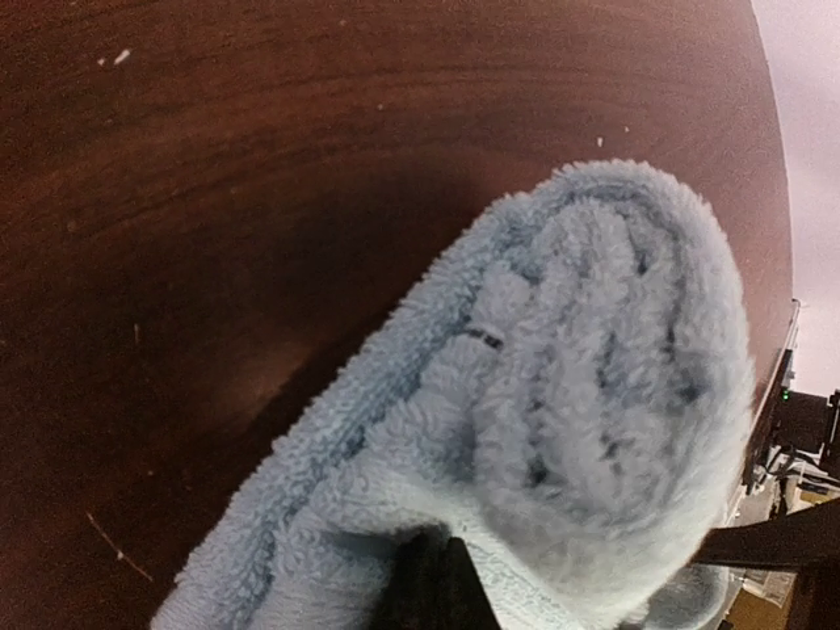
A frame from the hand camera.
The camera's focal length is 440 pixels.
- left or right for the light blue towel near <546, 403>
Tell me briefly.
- To center on the light blue towel near <546, 403>, the arm must translate right.
